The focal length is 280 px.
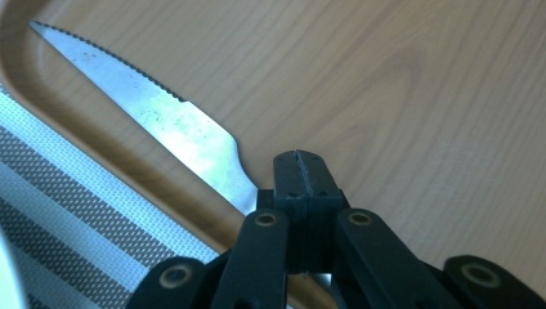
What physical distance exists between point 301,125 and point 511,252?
0.336ft

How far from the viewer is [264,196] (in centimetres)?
8.5

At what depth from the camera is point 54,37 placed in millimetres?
115

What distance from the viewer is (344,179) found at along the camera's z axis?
115 millimetres

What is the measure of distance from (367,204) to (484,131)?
6.0 cm

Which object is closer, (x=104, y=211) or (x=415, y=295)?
(x=415, y=295)

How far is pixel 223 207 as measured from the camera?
0.370 ft

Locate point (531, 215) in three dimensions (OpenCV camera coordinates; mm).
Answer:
(109, 26, 117)

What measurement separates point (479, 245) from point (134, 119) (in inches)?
5.95

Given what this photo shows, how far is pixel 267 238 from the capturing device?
0.06 metres

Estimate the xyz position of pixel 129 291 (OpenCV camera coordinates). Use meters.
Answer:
(-0.058, 0.056, 0.113)

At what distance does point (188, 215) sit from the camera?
10.7cm

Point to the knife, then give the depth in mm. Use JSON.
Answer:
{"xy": [168, 129], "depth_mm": 112}

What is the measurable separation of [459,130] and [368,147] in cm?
4.0

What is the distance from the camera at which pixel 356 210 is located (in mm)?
75

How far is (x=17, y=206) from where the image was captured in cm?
11.4

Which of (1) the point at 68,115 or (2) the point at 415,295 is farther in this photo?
(1) the point at 68,115

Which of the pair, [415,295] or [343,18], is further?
[343,18]
